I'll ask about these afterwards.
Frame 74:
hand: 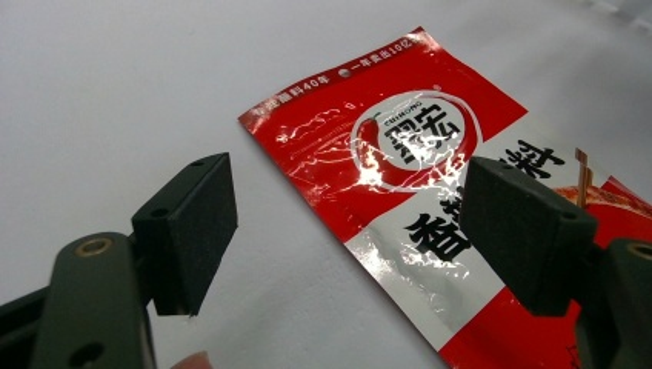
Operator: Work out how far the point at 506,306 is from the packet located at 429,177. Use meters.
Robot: roughly 0.072 metres
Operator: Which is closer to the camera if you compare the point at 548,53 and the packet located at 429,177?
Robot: The packet located at 429,177, by the look of it.
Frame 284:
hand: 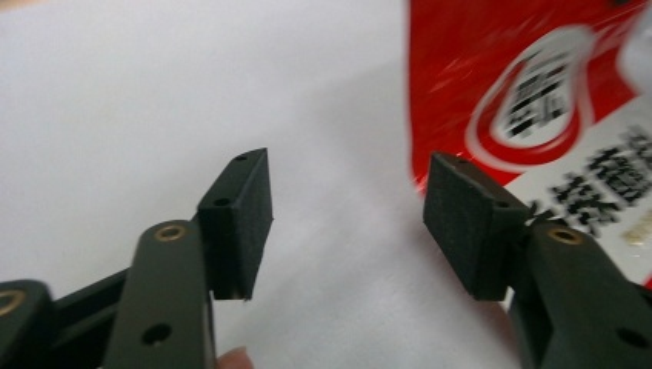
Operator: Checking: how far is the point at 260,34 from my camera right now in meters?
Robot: About 0.256 metres from the camera.
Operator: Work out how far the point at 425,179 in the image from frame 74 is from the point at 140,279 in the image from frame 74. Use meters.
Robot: approx 0.144 metres
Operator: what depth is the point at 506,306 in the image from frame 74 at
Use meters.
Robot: About 0.135 metres from the camera.
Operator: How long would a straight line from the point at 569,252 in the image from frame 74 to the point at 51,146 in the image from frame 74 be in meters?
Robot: Around 0.237 metres.
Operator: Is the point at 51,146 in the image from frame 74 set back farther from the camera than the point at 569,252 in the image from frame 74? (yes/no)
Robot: Yes.
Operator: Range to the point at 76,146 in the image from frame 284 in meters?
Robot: 0.181 metres.
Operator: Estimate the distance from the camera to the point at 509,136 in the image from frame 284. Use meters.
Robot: Looks like 0.174 metres.
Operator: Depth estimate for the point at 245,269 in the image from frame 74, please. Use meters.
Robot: Close to 0.152 metres.
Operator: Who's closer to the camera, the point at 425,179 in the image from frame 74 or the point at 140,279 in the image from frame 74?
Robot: That would be the point at 140,279 in the image from frame 74.
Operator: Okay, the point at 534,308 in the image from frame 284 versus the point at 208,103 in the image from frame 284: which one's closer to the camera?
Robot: The point at 534,308 in the image from frame 284 is closest.
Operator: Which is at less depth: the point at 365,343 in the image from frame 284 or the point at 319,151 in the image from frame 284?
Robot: I'd say the point at 365,343 in the image from frame 284.
